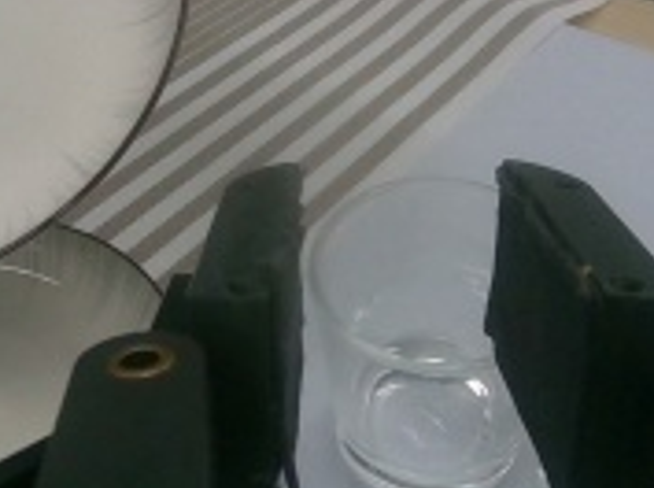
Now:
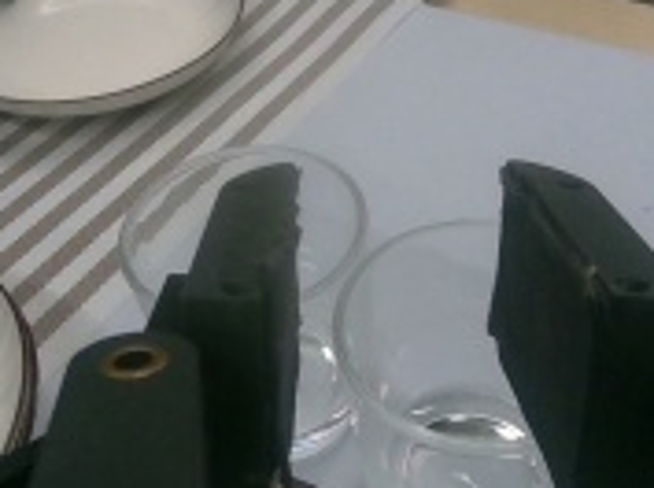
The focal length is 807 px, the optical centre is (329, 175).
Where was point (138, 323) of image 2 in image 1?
hidden
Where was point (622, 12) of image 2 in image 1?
out of view
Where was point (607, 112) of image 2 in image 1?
out of view
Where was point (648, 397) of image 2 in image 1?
on the gripper
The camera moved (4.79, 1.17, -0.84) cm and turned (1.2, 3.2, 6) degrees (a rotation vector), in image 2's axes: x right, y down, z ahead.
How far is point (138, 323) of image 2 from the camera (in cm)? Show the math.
Same point in image 1: hidden, so can't triangulate
Depth by eye ≈ 31.9 cm
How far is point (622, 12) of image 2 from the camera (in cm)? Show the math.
Same point in image 1: out of view, so can't triangulate
Depth by eye ≈ 51.2 cm
